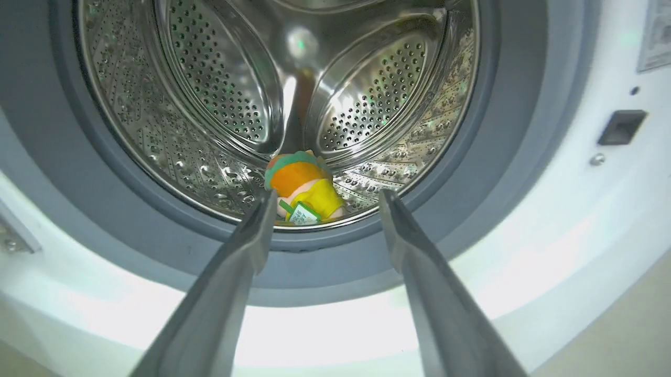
1. Looking at this photo, would you say point (587, 120) is nearer to the camera than point (227, 142)?
Yes
2. How far away does point (536, 48) sit from the point where this was shot in centimetres? Roughly is fine.
13
3. how far away is point (116, 166) from the camera in this shot
Use centimetres. Roughly is fine.
22
4. Has point (522, 215) got more than 40 centimeters of space between it and the camera?
No
5. Is the gap between the camera and point (373, 143) smaller than 100 centimeters?
Yes
6. Point (359, 119) is how far from the camera in centimetres? Roughly is fine.
54
